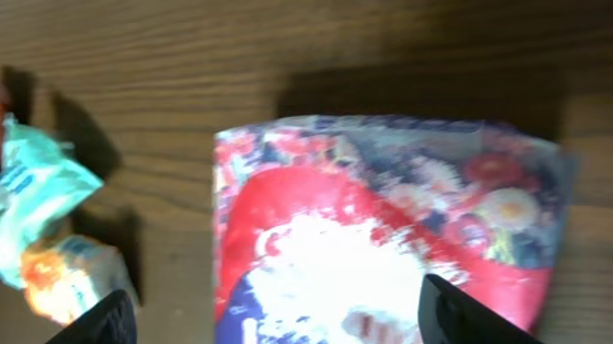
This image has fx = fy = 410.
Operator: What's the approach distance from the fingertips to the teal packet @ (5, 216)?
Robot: 6 inches.
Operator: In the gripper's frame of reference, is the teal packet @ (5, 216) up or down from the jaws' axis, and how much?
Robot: 3 inches down.
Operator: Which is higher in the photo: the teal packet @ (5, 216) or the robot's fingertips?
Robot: The teal packet @ (5, 216).
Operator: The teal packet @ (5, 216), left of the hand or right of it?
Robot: Left.
